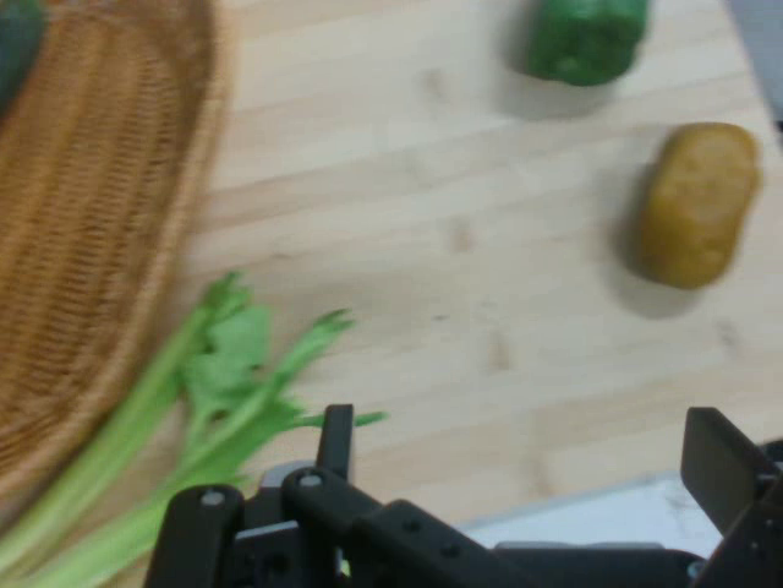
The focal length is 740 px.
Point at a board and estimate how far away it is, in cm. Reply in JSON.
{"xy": [489, 244], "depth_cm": 42.5}
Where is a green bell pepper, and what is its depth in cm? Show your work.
Position in the image: (587, 37)
Endpoints: (524, 43), (640, 43)
Size in the image = 640 - 524 = 116 px
True size ~ 6.2 cm
Depth = focal length * true size / size in the image = 740 * 6.2 / 116 = 39.6 cm
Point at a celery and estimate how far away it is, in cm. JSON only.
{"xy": [220, 392], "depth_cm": 39.2}
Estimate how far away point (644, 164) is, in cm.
43.9
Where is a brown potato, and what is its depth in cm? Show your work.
Position in the image: (695, 202)
Endpoints: (664, 283), (727, 123)
Size in the image = sqrt((727 - 664)**2 + (283 - 123)**2) = 172 px
True size ~ 9.0 cm
Depth = focal length * true size / size in the image = 740 * 9.0 / 172 = 38.7 cm
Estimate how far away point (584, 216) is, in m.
0.429
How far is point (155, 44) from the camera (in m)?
0.453
